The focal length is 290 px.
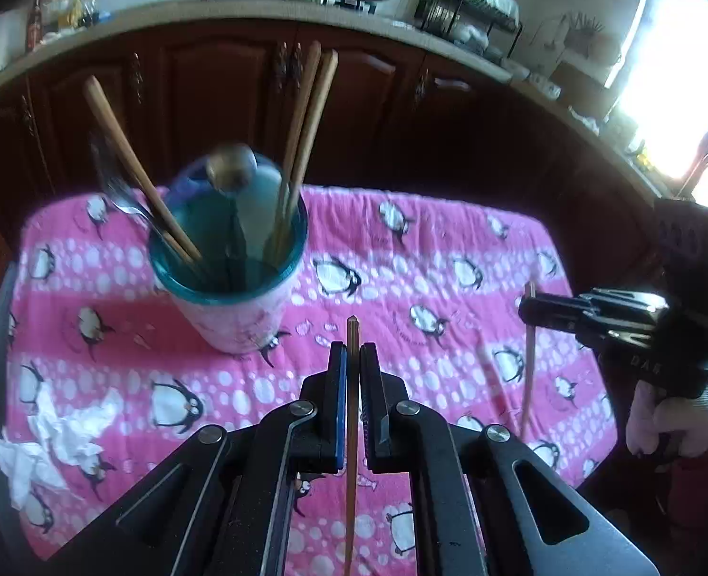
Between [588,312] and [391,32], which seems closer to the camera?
[588,312]

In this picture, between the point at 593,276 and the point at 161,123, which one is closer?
the point at 161,123

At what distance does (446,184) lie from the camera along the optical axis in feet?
3.963

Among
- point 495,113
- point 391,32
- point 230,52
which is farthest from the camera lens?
point 495,113

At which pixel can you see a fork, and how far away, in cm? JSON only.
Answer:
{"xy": [122, 195], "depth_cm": 13.7}

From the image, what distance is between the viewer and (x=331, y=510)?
0.193 m

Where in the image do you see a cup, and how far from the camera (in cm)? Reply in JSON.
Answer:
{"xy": [234, 276], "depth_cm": 23.8}

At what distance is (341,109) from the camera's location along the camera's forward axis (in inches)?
30.48

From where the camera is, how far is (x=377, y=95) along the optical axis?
767mm

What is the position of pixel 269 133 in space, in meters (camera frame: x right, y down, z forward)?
(-0.254, -0.463, 0.767)

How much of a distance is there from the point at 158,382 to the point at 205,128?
0.747 m

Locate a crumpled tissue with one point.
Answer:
(55, 443)

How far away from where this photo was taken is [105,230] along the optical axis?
24.7 centimetres

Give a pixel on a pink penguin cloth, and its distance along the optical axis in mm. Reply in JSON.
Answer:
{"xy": [402, 266], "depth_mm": 375}

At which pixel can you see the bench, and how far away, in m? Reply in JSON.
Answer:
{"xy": [450, 238], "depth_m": 0.397}

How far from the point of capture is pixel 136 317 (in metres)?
0.241

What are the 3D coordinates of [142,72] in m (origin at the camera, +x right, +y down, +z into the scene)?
(-0.538, -0.546, 0.439)

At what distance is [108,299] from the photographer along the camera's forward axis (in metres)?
0.233

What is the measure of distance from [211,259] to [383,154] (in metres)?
0.905

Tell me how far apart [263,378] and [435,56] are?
0.971 metres

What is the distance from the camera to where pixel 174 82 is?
20.11 inches

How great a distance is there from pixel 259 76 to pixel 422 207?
24.03 inches

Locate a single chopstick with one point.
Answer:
[352,447]
